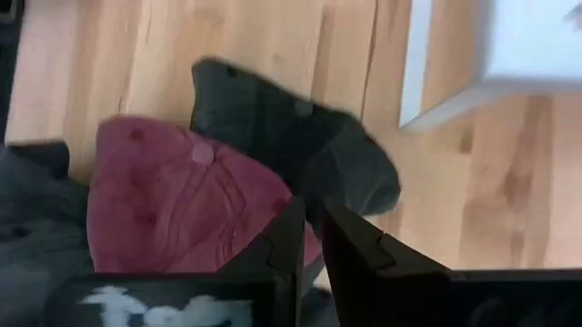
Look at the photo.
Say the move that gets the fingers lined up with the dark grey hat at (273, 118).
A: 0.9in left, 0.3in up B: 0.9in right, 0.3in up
A: 0.9in left, 0.3in up

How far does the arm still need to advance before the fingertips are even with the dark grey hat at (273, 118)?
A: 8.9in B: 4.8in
B: 4.8in

